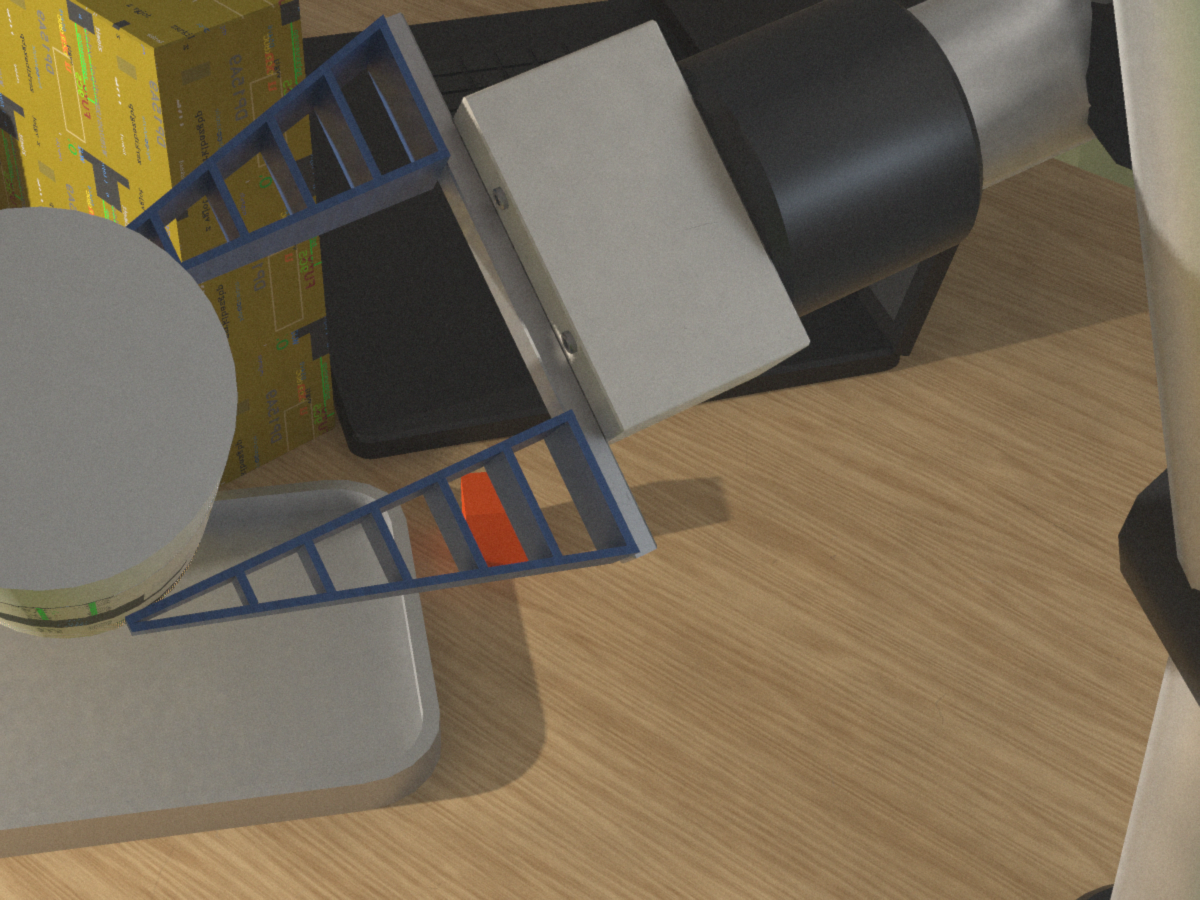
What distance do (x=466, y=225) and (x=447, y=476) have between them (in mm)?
59

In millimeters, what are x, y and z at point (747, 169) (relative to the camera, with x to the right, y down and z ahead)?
(31, -60, 448)

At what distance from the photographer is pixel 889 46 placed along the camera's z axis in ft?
1.507

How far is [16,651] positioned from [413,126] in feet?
1.244

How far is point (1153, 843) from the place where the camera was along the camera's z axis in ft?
1.868

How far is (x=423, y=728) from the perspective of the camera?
2.378 feet

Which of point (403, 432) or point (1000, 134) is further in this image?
point (403, 432)

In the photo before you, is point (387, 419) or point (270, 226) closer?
point (270, 226)

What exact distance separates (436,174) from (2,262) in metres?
0.151

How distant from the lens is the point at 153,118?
0.747 m

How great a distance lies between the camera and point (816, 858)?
0.698m

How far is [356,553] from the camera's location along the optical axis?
2.666 ft

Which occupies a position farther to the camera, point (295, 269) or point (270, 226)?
point (295, 269)

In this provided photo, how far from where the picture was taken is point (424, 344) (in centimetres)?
90.8

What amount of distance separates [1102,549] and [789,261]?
1.337 ft

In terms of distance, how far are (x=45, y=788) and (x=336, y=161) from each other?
0.409 metres

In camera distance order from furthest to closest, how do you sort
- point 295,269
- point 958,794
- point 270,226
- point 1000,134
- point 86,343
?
point 295,269
point 958,794
point 1000,134
point 270,226
point 86,343

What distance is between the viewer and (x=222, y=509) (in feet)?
2.704

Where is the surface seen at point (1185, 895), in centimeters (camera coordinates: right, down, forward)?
(15.7, 12.0, 56.8)

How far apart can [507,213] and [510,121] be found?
0.064 ft

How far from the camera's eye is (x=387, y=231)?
97.9cm

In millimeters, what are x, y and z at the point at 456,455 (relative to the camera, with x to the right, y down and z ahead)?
(-59, 2, 866)

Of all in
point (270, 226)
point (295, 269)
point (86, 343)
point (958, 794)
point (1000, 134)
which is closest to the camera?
point (86, 343)
